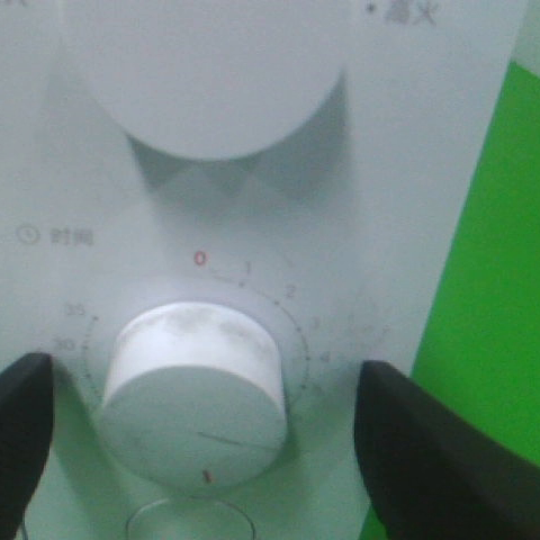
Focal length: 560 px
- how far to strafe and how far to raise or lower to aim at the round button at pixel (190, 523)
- left by 0.6 cm / down by 5.0 cm
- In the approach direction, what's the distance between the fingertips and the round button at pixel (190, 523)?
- 1.4 cm
